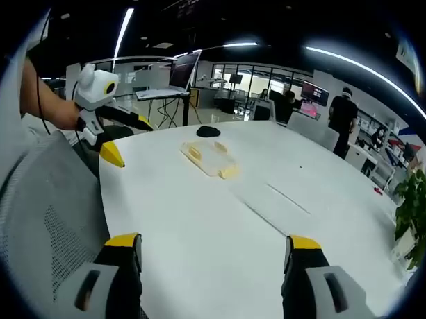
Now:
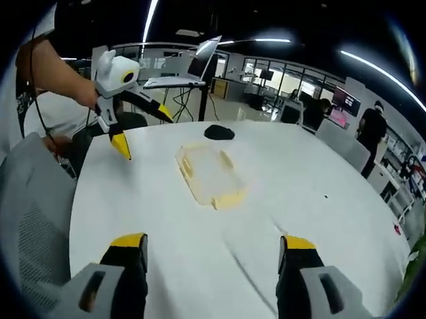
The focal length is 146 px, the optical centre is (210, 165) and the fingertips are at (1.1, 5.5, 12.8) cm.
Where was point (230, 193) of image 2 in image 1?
[229, 168]
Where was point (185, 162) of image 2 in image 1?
[193, 151]
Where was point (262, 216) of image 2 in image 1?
[257, 180]
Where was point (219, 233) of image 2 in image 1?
[230, 191]
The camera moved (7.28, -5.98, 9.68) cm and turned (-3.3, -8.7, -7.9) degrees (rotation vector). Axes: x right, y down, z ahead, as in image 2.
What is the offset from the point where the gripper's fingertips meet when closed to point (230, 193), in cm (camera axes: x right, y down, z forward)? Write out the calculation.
Match in image 1: (229, 168)
Lens distortion: small
Without the rotation = (229, 168) rotated by (3.3, 8.7, 7.9) degrees = (252, 164)
Disparity in y = 164 - 193 = -29 px
Pixels from centre = 164 - 165 = -1 px
Depth = (focal length * move down - pixels from centre * move ahead) / disparity = (146 * (-5.98) - (-1) * 9.68) / (-29) = (-873.08 - (-9.68)) / (-29) = -863.4 / (-29) = 29.8 cm
Right of the camera: about 4.1 cm
Down from the camera: about 6.0 cm
Offset = (right, down, depth) - fingertips = (4.1, 6.0, 29.8) - (1.1, 5.5, 12.8) = (3.0, 0.5, 17.0) cm
Between the fingers? no
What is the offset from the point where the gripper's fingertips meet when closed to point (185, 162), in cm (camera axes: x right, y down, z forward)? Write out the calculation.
Match in image 1: (193, 151)
Lens distortion: small
Without the rotation = (193, 151) rotated by (3.3, 8.7, 7.9) degrees = (218, 142)
Disparity in x = 218 - 185 = 33 px
Pixels from centre = 218 - 210 = 8 px
Depth = (focal length * move right - pixels from centre * move ahead) / disparity = (146 * 7.28 - 8 * 9.68) / 33 = (1062.88 - 77.44) / 33 = 985.44 / 33 = 29.9 cm
Right of the camera: about -5.0 cm
Down from the camera: about -0.5 cm
Offset = (right, down, depth) - fingertips = (-5.0, -0.5, 29.9) - (1.1, 5.5, 12.8) = (-6.1, -6.0, 17.1) cm
Between the fingers? no
